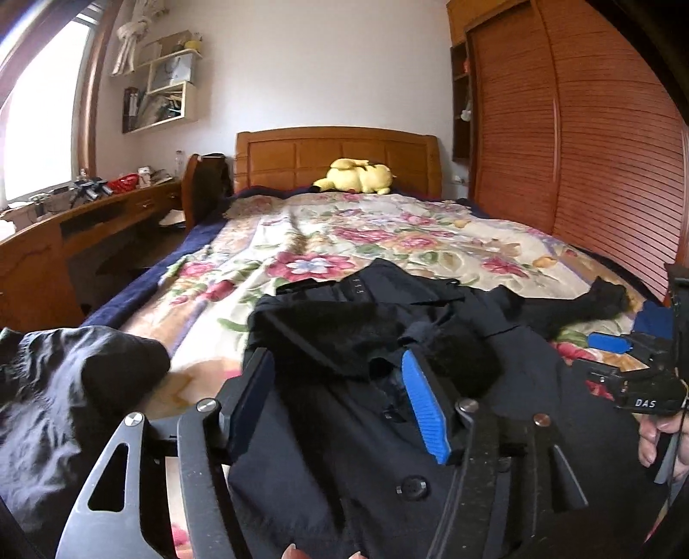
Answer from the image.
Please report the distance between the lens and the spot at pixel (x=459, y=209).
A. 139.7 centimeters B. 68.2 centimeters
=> A.
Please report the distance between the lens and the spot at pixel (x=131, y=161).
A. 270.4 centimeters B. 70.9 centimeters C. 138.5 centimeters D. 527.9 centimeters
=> C.
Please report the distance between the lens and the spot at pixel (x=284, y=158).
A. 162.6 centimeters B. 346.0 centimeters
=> A.
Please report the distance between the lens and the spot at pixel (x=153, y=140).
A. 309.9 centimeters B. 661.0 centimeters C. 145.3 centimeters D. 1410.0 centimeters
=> C.
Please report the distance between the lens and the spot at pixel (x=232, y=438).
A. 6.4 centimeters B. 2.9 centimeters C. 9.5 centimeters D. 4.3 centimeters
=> A.
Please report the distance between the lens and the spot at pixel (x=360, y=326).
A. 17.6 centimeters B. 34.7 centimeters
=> B.
